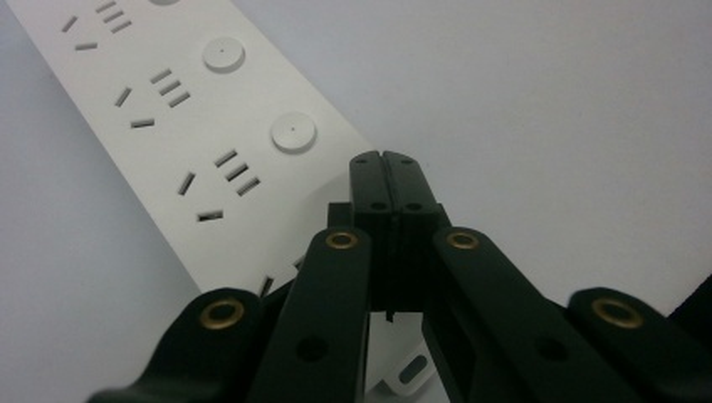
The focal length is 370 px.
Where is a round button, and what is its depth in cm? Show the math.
Location: (293, 128)
Edges: (271, 133), (316, 133)
Size in pixels = 316 − 271 = 45 px
Actual size ≈ 1.5 cm
Distance = focal length × actual size / size in pixels = 370 × 1.5 / 45 = 12.3 cm
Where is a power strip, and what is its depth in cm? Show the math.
Location: (230, 145)
Edges: (116, 162), (279, 52)
Size in pixels = √((279 − 116)² + (162 − 52)²) = 197 px
Actual size ≈ 6.7 cm
Distance = focal length × actual size / size in pixels = 370 × 6.7 / 197 = 12.6 cm
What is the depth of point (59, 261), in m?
0.134
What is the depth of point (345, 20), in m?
0.179
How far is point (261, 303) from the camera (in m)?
0.065
